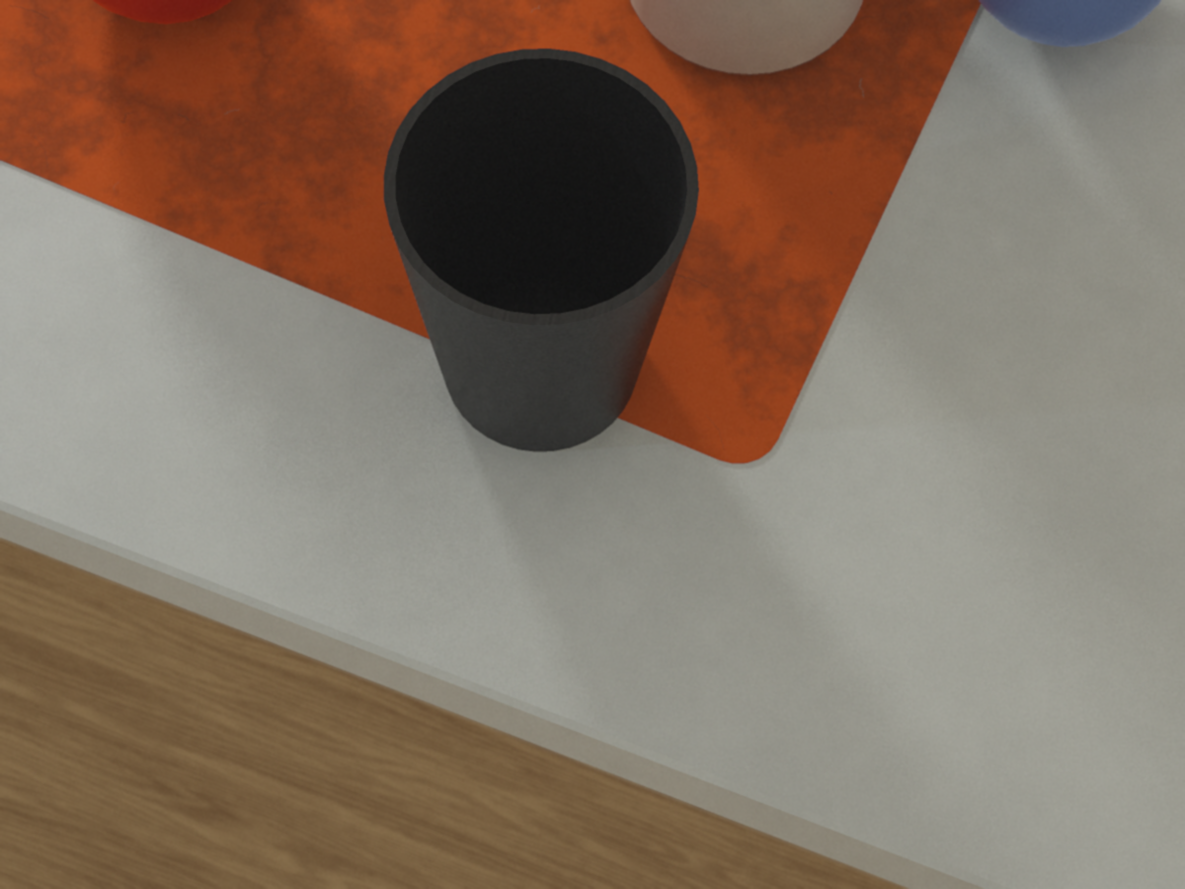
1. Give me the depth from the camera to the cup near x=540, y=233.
0.794 m
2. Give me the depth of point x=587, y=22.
0.854 m
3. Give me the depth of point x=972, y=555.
0.787 m
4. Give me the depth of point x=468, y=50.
0.850 m
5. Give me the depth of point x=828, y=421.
0.803 m
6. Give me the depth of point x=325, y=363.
0.807 m
